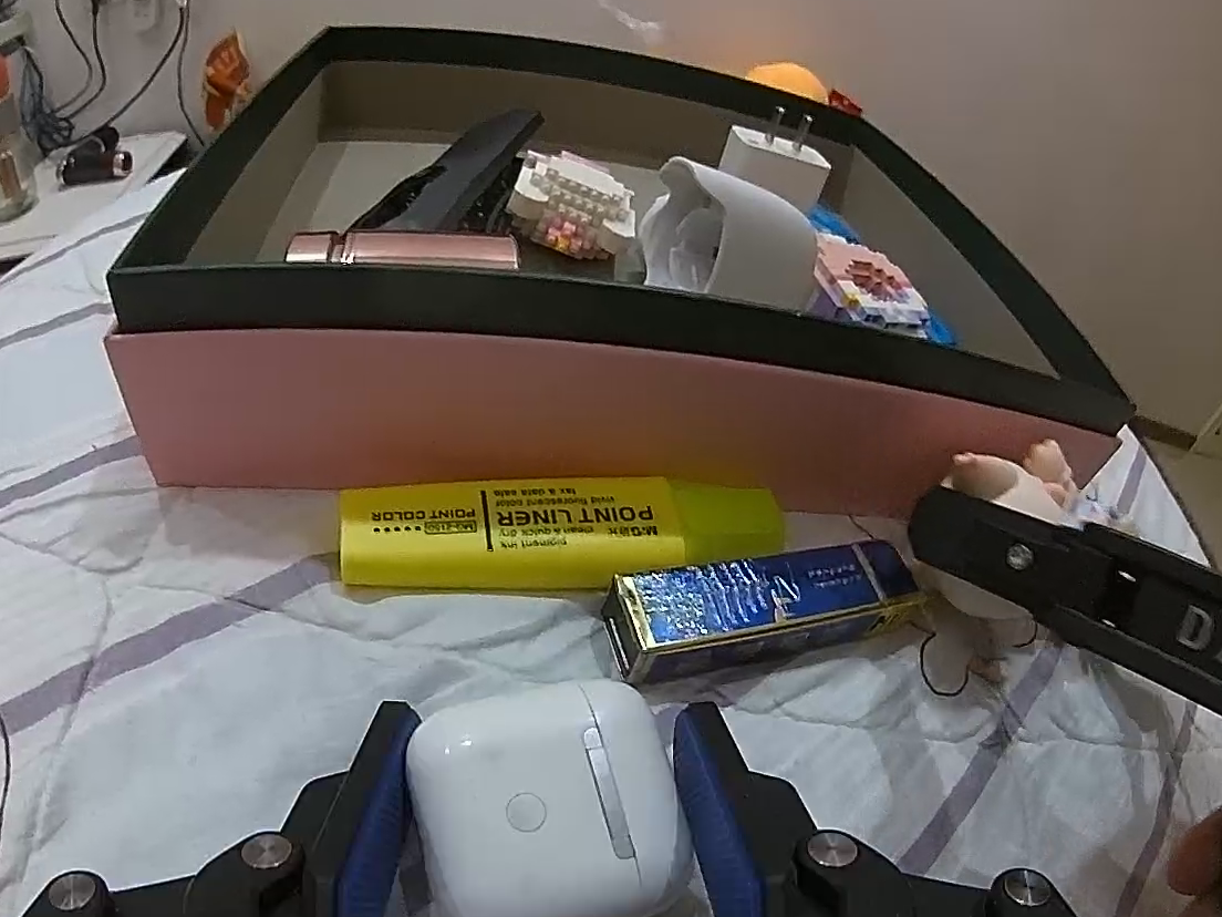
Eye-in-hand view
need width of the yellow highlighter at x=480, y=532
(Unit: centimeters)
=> 2.5 centimeters.
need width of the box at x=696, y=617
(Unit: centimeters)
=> 2.3 centimeters.
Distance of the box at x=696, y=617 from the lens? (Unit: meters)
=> 0.139 meters.
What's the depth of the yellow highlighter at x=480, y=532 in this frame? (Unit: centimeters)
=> 14.2 centimeters.
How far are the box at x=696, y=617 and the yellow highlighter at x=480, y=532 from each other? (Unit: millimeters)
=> 48 millimeters.
